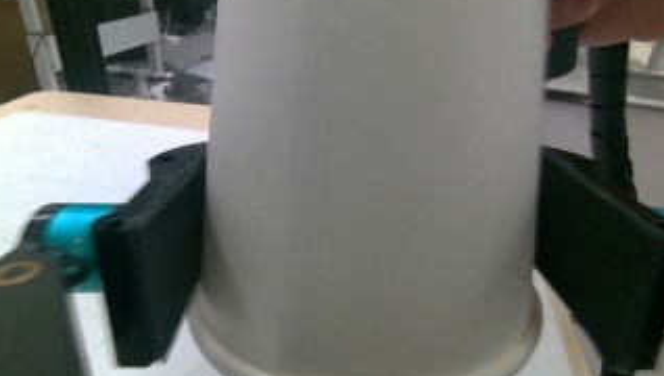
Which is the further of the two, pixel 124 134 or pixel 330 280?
pixel 124 134

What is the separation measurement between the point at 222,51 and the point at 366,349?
0.179 ft

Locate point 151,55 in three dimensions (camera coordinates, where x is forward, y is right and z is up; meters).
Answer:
(2.605, -1.059, 0.778)

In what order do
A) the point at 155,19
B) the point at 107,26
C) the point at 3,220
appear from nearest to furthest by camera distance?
the point at 3,220 < the point at 107,26 < the point at 155,19

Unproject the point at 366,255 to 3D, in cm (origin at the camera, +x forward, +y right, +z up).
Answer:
(6.8, 0.5, -1.0)

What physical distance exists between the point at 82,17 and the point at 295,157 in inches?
52.60

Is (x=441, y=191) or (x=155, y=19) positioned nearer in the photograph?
(x=441, y=191)

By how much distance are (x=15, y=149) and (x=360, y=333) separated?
0.439 meters

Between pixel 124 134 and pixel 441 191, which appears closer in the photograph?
pixel 441 191

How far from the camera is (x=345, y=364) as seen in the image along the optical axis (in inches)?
2.77

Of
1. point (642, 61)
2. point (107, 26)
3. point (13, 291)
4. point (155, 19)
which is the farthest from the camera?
point (642, 61)

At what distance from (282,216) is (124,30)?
2.479 metres

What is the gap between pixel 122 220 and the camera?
7.1 cm

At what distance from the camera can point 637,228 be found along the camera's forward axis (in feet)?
0.232

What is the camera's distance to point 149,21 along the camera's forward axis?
2.357 m

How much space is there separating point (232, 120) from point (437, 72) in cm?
3.4

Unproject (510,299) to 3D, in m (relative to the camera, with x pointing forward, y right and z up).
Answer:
(0.079, 0.031, -0.019)

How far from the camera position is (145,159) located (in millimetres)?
386

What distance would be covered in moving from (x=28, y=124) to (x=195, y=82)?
1.477m

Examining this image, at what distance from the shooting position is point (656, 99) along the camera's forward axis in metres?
2.753

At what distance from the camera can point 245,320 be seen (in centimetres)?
7.6

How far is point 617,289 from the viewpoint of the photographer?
75mm

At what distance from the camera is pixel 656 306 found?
6.9cm
